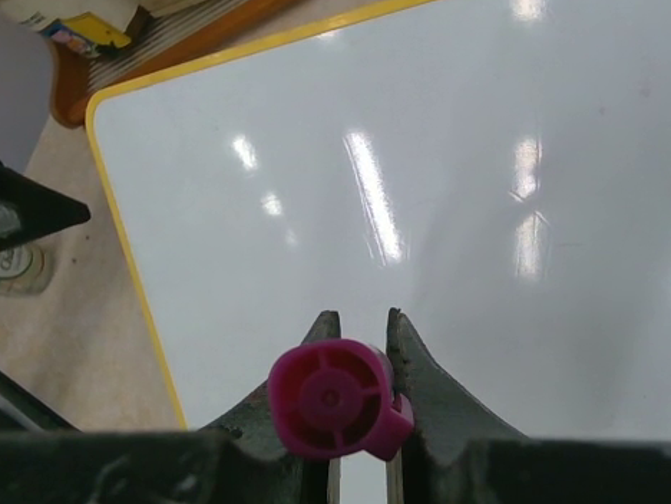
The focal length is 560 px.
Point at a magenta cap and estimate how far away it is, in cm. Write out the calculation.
Position in the image: (336, 408)
Edge pixels: (338, 456), (341, 340)
Size in pixels = sqrt((341 - 338)^2 + (456 - 340)^2) = 116 px
Actual size: about 1.5 cm
Depth = focal length * actual size / size in pixels = 560 * 1.5 / 116 = 7.2 cm
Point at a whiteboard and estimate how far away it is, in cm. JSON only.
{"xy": [515, 160], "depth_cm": 22.2}
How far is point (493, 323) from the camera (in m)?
0.249
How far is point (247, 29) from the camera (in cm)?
55.8
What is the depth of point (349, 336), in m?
0.291
